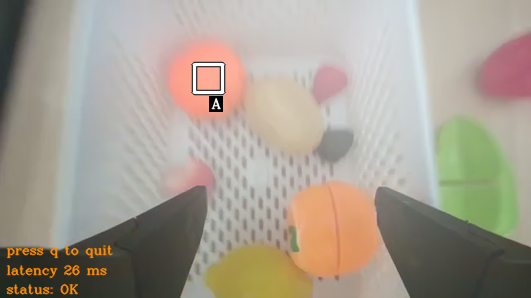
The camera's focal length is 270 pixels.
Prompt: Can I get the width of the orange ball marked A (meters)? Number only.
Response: 0.046

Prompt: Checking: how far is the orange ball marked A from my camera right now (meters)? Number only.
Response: 0.158

